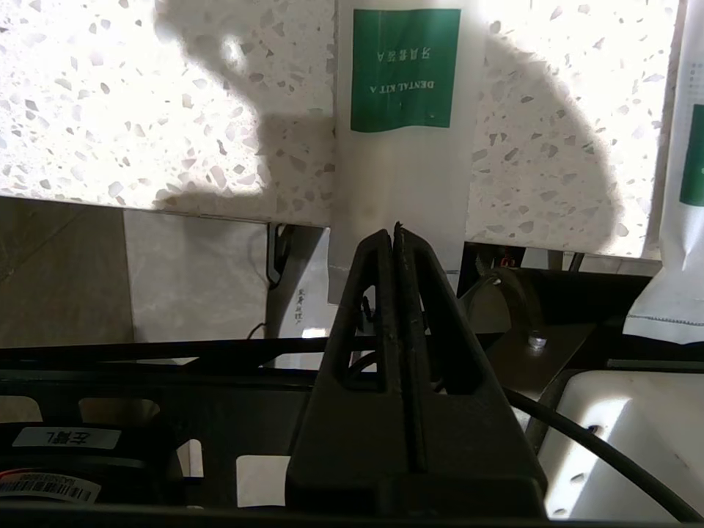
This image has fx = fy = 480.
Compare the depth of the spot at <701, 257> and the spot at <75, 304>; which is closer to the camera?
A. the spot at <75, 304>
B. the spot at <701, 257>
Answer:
B
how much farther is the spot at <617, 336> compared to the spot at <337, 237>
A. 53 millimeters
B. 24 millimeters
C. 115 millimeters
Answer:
C
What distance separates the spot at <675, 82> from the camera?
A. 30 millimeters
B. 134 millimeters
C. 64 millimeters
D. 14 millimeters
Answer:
B
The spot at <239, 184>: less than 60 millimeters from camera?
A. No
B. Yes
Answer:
A
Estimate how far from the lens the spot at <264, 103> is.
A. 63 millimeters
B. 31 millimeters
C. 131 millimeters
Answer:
C
